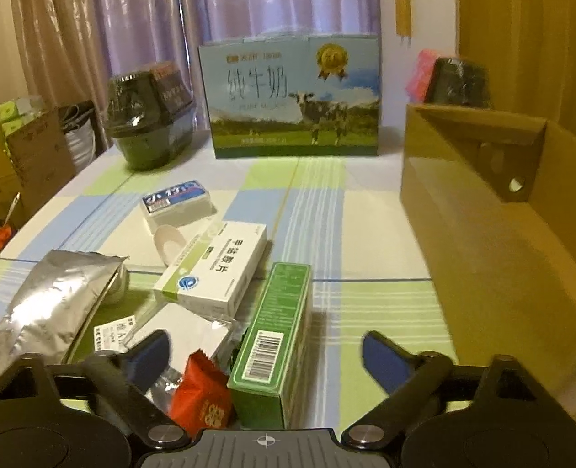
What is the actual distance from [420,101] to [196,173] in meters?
0.382

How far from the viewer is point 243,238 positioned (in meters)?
0.339

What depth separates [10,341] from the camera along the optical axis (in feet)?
0.659

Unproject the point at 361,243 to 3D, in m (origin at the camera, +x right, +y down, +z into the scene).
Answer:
(0.080, 0.010, 0.368)

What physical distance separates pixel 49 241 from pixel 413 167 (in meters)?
0.490

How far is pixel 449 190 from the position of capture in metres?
0.256

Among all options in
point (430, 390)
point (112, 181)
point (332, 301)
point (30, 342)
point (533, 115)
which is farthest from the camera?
point (533, 115)

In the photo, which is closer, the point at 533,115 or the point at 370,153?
the point at 370,153

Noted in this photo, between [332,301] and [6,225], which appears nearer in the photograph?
[332,301]

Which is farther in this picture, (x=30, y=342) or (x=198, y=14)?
(x=198, y=14)

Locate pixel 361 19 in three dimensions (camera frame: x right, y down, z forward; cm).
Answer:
(31.7, -88.7, 119.7)

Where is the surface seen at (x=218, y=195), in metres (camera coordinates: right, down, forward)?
(-0.096, -0.055, 0.472)

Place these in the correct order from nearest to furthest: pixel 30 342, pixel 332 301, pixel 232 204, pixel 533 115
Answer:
pixel 30 342
pixel 332 301
pixel 232 204
pixel 533 115

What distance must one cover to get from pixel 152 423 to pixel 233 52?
0.522m

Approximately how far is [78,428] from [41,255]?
44.6cm

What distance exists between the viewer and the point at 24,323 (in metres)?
0.213

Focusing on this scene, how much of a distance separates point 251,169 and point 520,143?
401 millimetres

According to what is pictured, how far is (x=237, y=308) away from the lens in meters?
0.284

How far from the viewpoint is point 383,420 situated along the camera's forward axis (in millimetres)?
60

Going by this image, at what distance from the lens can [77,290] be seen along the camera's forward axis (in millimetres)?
250

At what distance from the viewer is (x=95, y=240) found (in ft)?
1.323

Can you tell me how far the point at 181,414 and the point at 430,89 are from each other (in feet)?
1.707

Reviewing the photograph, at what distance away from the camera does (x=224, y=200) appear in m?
0.458
